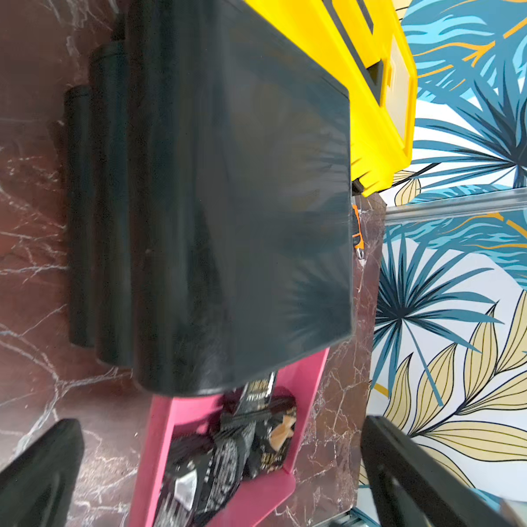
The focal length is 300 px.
The fingertips would come level with the yellow toolbox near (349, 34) after a forward move of 26.9 centimetres.
The arm's lateral step to align the jaws with the yellow toolbox is 11.9 centimetres right.
From the hand camera's perspective, the yellow toolbox is offset from the gripper centerline by 14.2 centimetres up.
